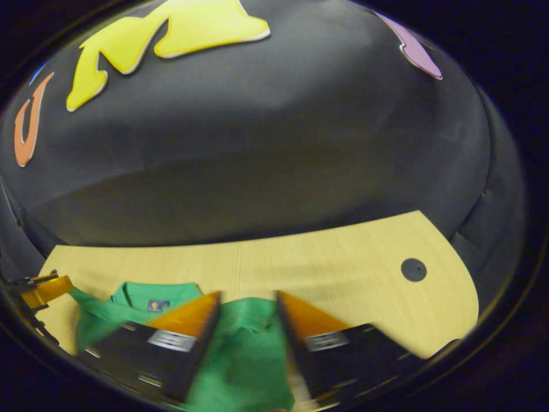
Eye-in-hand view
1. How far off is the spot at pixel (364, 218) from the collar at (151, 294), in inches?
16.3 in.
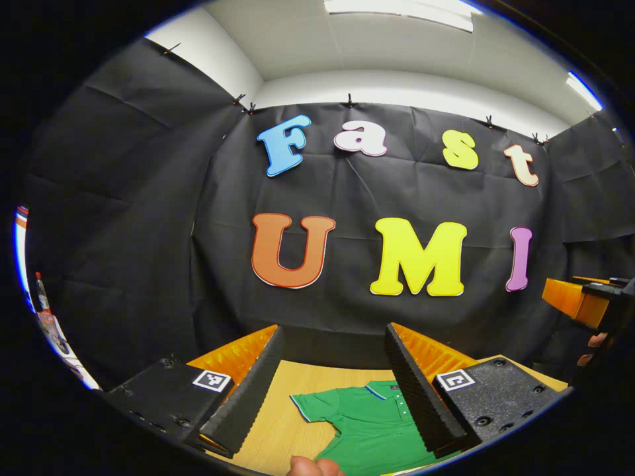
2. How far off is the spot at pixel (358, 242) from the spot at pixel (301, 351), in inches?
18.7 in.
